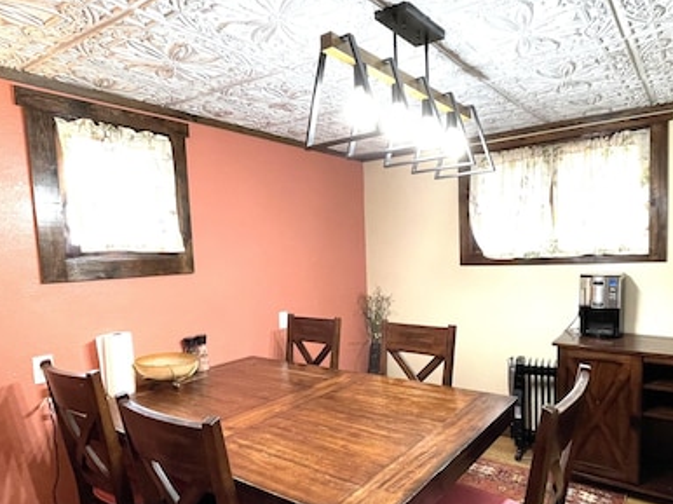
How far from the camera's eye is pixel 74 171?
239cm

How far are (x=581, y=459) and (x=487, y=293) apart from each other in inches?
52.5

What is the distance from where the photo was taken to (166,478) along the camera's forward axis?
1.34 meters

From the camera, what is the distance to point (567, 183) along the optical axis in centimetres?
287

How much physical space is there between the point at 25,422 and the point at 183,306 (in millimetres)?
895

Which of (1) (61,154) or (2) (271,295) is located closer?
(1) (61,154)

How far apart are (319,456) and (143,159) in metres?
1.94

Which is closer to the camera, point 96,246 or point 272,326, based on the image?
point 96,246

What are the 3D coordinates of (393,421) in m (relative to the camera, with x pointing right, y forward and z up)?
(0.23, 1.63, -0.66)

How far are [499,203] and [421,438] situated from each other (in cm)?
221

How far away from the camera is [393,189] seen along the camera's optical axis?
3843 millimetres

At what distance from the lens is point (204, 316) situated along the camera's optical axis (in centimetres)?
285

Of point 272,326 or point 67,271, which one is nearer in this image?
point 67,271

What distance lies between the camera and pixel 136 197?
2.59 meters

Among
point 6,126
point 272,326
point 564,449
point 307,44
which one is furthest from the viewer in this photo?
point 272,326

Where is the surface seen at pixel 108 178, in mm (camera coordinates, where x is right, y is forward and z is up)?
(-1120, 2506, 354)

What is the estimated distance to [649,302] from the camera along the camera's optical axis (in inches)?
99.0

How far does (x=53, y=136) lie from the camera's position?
233cm

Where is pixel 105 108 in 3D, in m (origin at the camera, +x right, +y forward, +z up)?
(-1.12, 2.52, 0.70)

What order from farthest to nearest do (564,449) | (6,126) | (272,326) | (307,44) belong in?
(272,326) → (6,126) → (307,44) → (564,449)

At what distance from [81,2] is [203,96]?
913mm

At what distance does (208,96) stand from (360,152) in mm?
1430

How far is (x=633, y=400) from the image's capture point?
2.16 m
